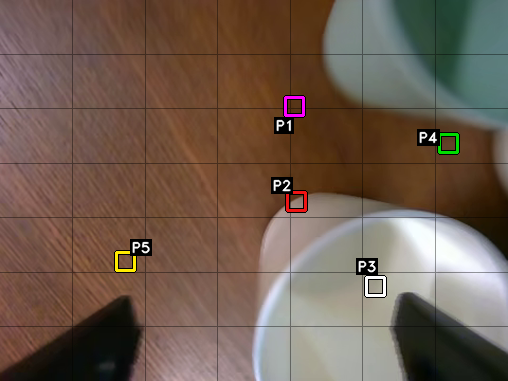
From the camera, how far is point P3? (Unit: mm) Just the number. 170
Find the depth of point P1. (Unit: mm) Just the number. 163
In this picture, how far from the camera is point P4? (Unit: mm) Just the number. 171
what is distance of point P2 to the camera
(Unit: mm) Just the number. 167
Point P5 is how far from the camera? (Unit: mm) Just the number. 172
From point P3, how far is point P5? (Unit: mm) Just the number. 125
